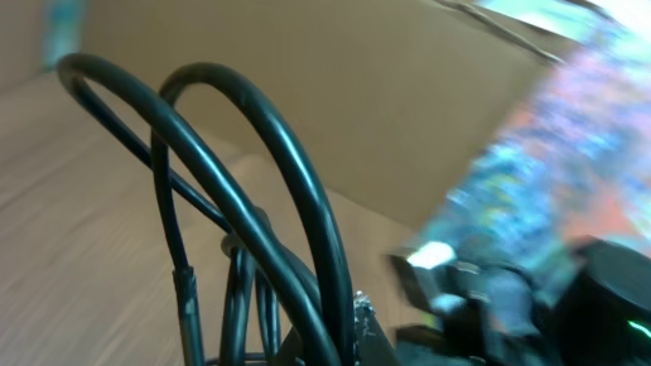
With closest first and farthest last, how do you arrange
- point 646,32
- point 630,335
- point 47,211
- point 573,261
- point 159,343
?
1. point 630,335
2. point 573,261
3. point 159,343
4. point 47,211
5. point 646,32

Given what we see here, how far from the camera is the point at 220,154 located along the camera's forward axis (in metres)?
0.828

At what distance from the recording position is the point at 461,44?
2.307ft

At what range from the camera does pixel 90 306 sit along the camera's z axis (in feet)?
1.608

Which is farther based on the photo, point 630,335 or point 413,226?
point 413,226

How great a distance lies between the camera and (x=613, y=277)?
229 mm

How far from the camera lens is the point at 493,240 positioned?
0.918m

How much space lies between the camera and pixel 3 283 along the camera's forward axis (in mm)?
471

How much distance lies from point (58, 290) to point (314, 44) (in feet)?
1.763

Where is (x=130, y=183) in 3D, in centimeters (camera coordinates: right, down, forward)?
(-30.9, 0.1, 66.6)

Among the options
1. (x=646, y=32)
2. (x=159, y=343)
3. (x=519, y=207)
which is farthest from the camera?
(x=519, y=207)

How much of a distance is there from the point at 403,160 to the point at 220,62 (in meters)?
0.406

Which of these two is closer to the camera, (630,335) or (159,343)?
(630,335)

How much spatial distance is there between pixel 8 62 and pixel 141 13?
227 mm

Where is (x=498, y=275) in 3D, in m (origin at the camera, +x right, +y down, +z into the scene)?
(0.110, 0.059, 0.255)

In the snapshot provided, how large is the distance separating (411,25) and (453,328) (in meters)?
0.585

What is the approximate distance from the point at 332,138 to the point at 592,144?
1.672 feet

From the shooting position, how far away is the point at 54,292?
486mm

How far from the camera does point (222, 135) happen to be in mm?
869

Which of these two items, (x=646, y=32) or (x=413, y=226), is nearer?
(x=646, y=32)

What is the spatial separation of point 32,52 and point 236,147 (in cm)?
38.4

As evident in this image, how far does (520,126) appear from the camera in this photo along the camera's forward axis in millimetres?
774

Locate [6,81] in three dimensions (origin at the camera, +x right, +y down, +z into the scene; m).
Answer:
(-0.531, -0.170, 0.704)
